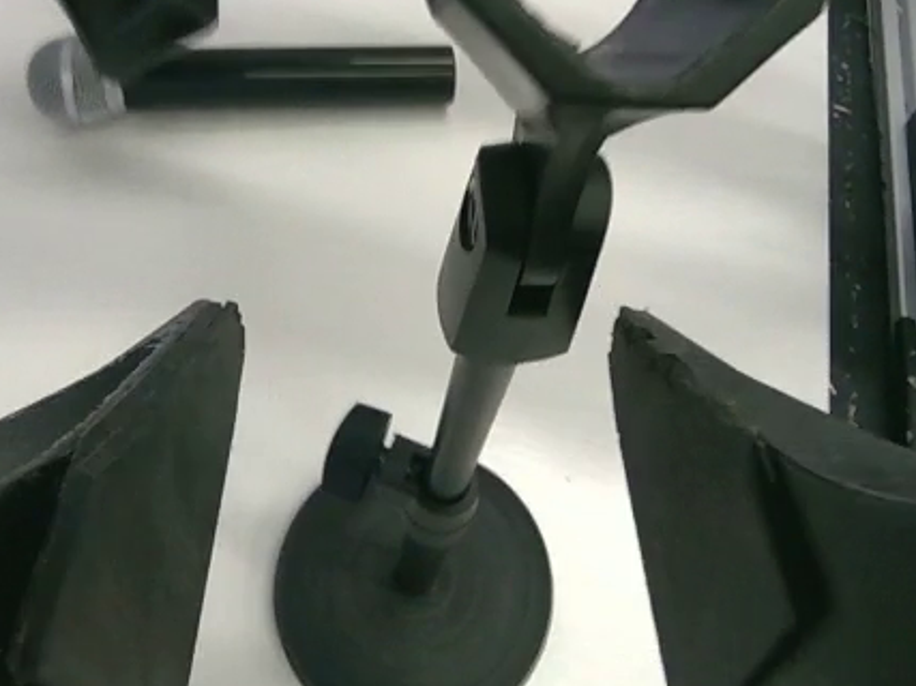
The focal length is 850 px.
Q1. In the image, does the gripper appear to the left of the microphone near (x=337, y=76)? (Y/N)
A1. N

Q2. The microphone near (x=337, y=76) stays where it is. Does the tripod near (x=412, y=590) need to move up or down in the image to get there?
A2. Up

